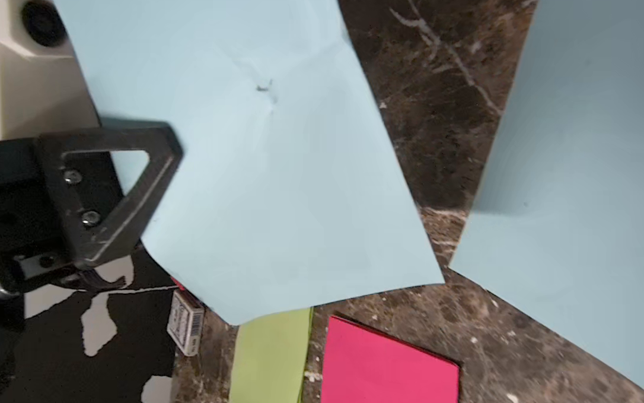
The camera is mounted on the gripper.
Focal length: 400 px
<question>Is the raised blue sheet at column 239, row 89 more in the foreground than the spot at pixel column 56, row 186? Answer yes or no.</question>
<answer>yes</answer>
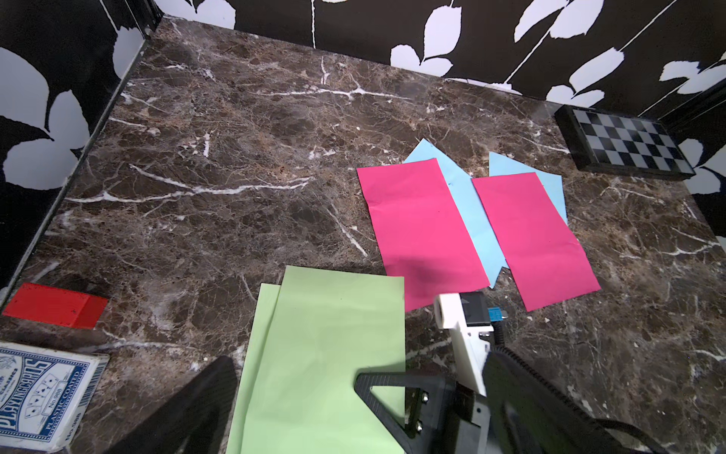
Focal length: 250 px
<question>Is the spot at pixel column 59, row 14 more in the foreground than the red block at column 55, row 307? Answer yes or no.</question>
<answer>no</answer>
